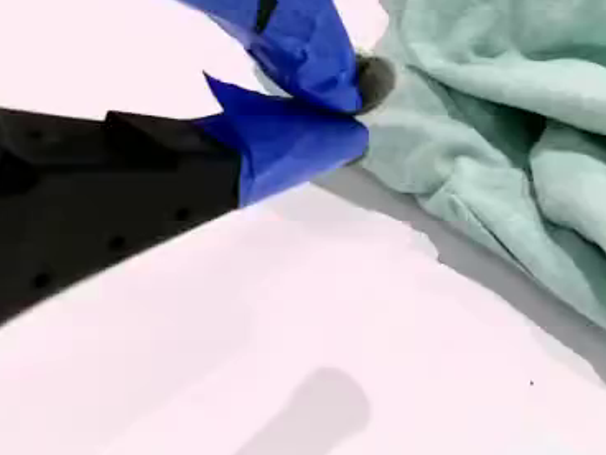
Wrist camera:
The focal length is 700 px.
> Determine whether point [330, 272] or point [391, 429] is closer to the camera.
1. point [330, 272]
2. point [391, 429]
2
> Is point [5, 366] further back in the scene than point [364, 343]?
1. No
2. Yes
2
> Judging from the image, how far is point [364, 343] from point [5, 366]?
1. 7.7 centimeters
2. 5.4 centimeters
1
